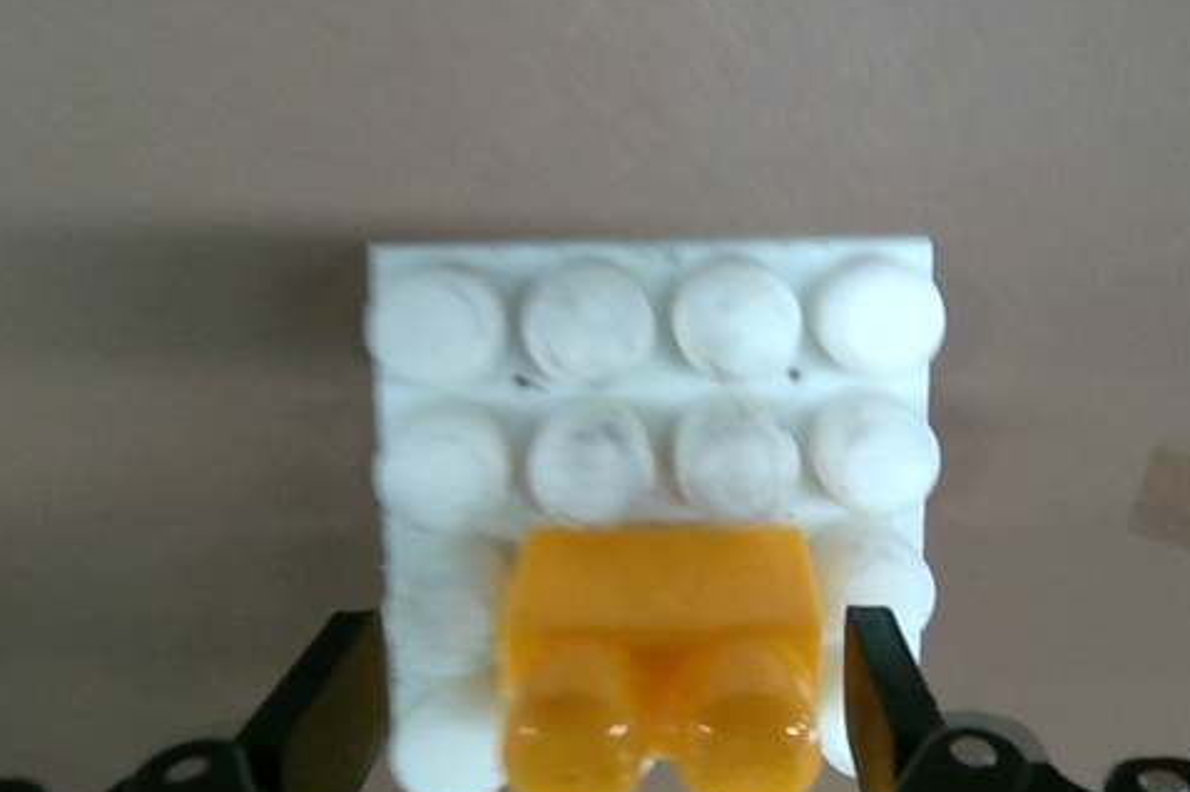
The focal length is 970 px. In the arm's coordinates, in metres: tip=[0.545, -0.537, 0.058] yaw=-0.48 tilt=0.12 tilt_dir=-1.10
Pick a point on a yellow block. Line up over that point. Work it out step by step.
Yellow block: at (658, 651)
Where the gripper would land: (611, 568)
Error right in the image ≈ 0.008 m
Error up in the image ≈ -0.009 m
Image right, in the arm's axes = (cos(yaw), sin(yaw)) = (cos(-0.48), sin(-0.48)) = (0.887, -0.462)
Image up, in the arm's axes = (-sin(yaw), cos(yaw)) = (0.462, 0.887)
Move = error right × image right + error up × image up = 0.008 × (0.887, -0.462) + (-0.009) × (0.462, 0.887) = (0.003, -0.012) m
Target = tip + move = (0.545, -0.537) + (0.003, -0.012) = (0.548, -0.549) m
Distance to move = √(0.003² + (-0.012)²) = 0.012 m
Lined up before moving (within 0.02 m)? 0.012 < 0.02, so yes
